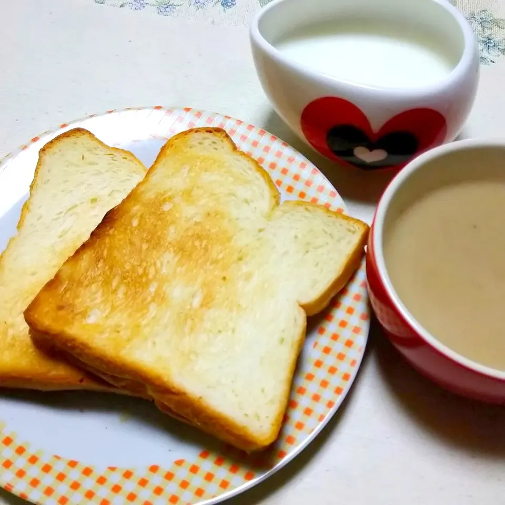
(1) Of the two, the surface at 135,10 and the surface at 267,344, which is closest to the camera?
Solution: the surface at 267,344
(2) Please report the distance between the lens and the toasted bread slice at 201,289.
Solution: 386 mm
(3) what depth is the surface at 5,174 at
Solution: 432 mm
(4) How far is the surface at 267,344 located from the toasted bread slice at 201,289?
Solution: 39 mm
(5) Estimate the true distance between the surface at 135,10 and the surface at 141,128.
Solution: 112 mm
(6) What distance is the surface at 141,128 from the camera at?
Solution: 444 mm
